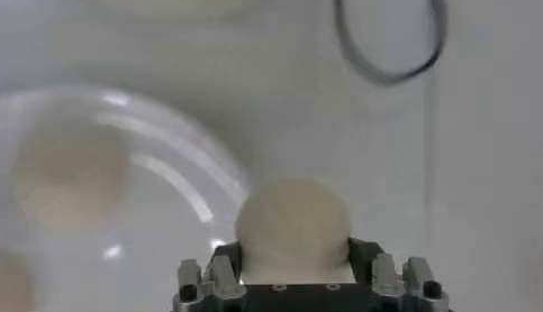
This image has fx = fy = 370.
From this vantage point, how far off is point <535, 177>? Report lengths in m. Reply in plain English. It's roughly 0.501 m from the lens.
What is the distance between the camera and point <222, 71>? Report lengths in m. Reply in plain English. Maybe 0.371 m.
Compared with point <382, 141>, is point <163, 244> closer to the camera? Yes.
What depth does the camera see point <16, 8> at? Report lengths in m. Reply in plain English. It's roughly 0.315 m from the lens.
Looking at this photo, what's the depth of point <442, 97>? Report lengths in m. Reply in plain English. Somewhere near 0.457 m.
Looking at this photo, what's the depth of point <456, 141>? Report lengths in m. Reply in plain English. Maybe 0.460 m.
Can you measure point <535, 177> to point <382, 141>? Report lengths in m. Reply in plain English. About 0.253 m, straight-line.
